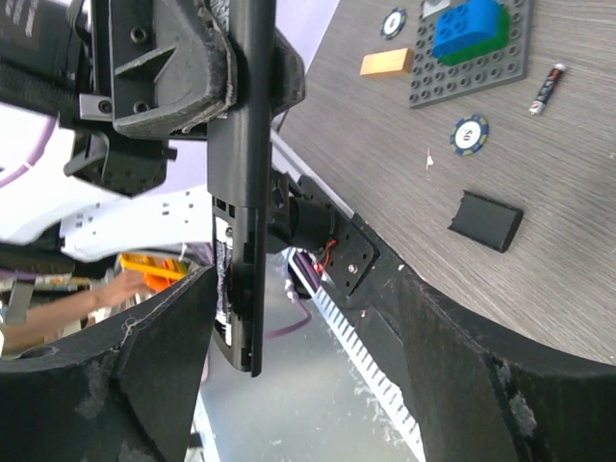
sideways alignment to the blue poker chip at (x=469, y=135)	right 15 cm
approach-axis distance from the fingertips to the blue poker chip at (x=469, y=135)	24 cm
